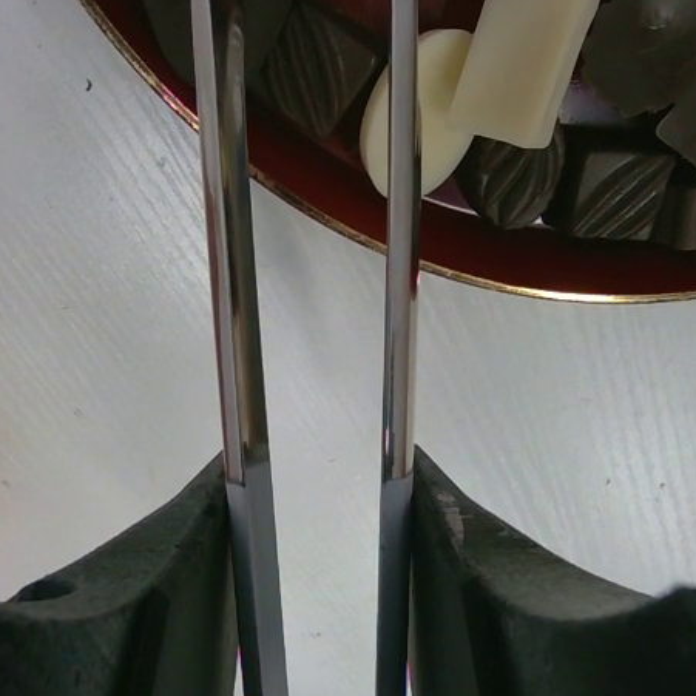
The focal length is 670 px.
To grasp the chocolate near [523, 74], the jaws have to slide right.
